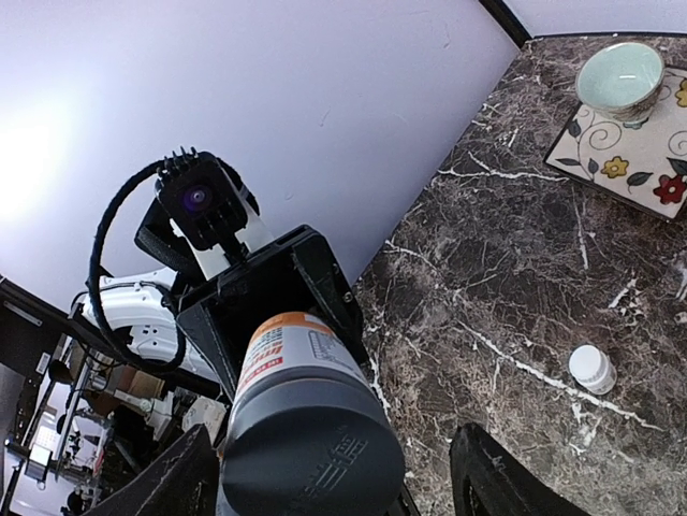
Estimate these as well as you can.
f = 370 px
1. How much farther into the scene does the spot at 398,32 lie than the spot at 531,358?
From the viewpoint, the spot at 398,32 is farther than the spot at 531,358 by approximately 24.2cm.
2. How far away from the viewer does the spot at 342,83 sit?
The spot at 342,83 lies at roughly 59.2cm from the camera.
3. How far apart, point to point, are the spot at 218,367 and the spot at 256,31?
The distance of the spot at 218,367 from the spot at 256,31 is about 55.7cm.
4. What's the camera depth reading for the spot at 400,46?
Along the camera's viewing axis, the spot at 400,46 is 59.0cm out.
